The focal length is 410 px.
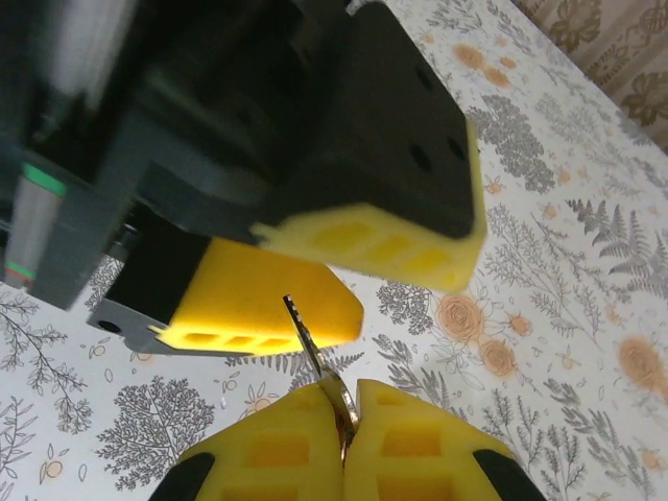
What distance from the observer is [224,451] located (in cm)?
6.4

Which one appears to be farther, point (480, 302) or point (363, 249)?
point (480, 302)

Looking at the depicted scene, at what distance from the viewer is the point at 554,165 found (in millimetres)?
434

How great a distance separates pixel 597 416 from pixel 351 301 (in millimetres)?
290

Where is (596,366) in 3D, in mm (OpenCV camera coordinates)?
(216, 97, 336)

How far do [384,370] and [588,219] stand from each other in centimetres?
27.8

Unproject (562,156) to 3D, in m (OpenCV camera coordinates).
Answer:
(0.247, -0.103, 0.443)

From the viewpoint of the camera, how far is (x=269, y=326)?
0.11 meters

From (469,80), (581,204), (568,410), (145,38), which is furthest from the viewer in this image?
(469,80)

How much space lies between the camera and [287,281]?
4.87 inches

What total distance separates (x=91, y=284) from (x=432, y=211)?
0.27 meters

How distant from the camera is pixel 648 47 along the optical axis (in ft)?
1.61

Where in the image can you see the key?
(311, 350)

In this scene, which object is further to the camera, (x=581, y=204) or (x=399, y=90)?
(x=581, y=204)

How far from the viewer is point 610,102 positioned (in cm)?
51.6

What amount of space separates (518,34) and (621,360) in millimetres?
419

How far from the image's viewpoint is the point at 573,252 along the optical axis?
1.264ft

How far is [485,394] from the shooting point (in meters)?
0.30
